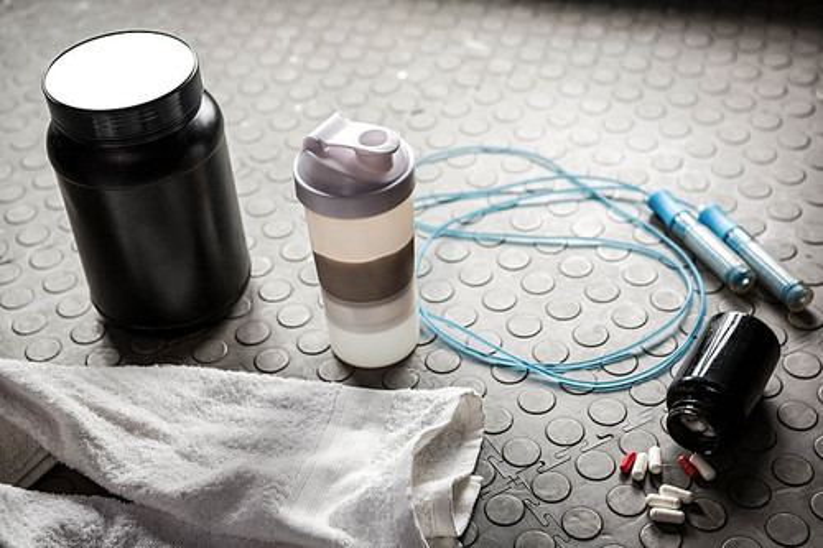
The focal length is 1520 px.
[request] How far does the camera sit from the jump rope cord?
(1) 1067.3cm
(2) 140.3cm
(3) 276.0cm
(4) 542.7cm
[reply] 2
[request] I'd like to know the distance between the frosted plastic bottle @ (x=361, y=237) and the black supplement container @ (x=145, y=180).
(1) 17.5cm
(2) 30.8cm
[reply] 1
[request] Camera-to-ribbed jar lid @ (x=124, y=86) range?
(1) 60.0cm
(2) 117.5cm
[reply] 2
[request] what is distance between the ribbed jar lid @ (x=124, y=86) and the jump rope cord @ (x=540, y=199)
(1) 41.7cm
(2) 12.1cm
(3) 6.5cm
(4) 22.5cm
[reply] 1
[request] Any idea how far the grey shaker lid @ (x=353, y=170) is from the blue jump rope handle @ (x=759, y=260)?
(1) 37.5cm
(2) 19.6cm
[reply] 1
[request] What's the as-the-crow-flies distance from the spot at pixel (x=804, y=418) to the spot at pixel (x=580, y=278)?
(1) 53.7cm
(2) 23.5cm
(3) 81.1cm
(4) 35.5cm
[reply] 2
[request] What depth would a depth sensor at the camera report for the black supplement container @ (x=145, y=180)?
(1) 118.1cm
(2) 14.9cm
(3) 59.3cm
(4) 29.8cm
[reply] 1
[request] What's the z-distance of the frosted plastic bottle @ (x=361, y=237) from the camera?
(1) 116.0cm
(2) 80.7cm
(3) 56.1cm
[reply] 1
